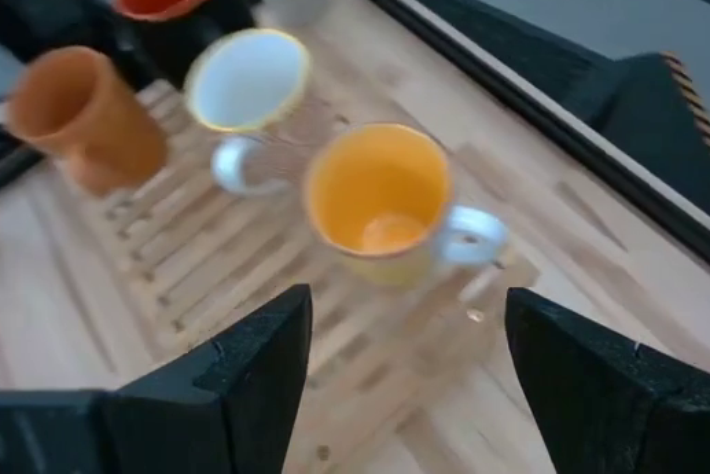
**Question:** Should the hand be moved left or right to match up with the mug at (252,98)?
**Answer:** left

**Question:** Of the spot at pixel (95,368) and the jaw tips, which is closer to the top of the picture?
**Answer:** the jaw tips

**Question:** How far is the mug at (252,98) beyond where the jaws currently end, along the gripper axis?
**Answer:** 24.0 centimeters

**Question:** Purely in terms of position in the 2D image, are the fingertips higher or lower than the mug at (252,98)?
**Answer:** lower

